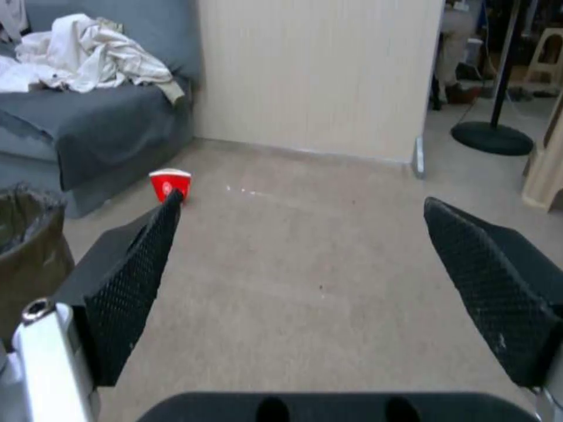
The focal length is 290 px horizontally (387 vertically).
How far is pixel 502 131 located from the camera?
1.642m

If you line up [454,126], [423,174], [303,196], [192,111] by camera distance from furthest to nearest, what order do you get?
1. [454,126]
2. [192,111]
3. [423,174]
4. [303,196]

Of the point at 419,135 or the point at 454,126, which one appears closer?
the point at 419,135

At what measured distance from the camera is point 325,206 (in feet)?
3.554

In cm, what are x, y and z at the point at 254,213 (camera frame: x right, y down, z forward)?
(-10.2, 0.5, 104.3)

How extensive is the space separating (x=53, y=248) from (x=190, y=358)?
30.3cm

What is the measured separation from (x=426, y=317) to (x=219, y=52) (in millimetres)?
1271

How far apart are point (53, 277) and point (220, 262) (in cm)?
40.1

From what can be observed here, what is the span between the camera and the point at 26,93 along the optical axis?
1044 millimetres

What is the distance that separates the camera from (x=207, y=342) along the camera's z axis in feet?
2.088

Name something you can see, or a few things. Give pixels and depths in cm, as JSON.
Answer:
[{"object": "trash can", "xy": [27, 247], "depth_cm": 46.1}]

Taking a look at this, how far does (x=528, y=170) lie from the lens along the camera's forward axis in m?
1.141

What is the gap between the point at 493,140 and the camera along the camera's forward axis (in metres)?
1.568

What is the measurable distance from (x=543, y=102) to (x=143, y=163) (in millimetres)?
3053

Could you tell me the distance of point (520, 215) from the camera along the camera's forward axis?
1.043 metres

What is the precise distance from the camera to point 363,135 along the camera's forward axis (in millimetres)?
1403

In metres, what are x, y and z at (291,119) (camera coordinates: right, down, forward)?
(0.049, -0.354, 1.460)

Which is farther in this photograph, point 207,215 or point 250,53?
point 250,53
